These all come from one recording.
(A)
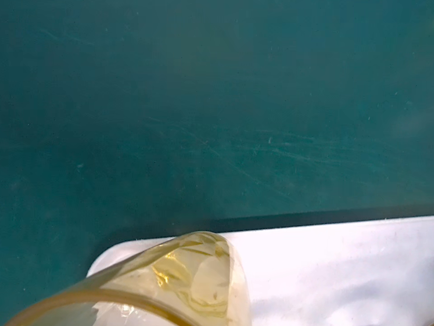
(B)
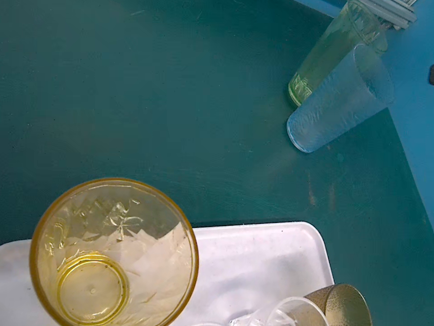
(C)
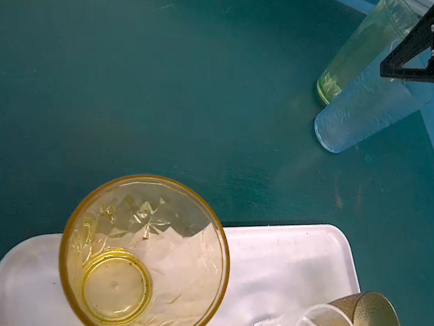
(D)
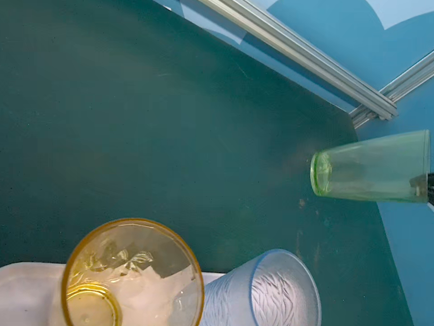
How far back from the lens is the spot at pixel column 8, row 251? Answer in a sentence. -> It's about 0.265 meters away.
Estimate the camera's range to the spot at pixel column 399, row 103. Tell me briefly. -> Close to 0.768 meters.
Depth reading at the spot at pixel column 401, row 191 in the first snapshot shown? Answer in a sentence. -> It's roughly 0.273 meters from the lens.
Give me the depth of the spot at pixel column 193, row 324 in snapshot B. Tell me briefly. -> Maybe 0.284 meters.
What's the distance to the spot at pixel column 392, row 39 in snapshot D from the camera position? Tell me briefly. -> Looks like 0.667 meters.
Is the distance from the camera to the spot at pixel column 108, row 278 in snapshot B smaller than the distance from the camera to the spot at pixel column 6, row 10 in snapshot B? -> Yes.
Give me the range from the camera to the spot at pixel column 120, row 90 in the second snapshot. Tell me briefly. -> Approximately 0.367 meters.
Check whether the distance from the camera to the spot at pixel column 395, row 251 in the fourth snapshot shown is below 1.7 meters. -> Yes.
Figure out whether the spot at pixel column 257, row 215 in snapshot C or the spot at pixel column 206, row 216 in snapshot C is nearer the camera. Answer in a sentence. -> It looks like the spot at pixel column 206, row 216 in snapshot C is nearer.
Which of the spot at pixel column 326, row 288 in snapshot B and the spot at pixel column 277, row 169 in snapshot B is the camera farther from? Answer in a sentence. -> The spot at pixel column 277, row 169 in snapshot B is farther.
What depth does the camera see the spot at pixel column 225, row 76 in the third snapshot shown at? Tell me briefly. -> 0.419 meters or so.
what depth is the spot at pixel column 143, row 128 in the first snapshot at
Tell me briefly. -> Approximately 0.248 meters.
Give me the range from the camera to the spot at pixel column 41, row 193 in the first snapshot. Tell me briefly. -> 0.230 meters, roughly.
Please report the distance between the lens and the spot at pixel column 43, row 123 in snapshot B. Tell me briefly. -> 0.312 meters, roughly.
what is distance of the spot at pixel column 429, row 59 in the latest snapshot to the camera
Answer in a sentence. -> It's about 0.707 meters away.
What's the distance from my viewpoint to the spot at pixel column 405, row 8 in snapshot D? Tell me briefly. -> Estimated at 0.612 meters.
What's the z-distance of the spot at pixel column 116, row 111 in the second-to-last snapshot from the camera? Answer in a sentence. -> I'd estimate 0.331 meters.
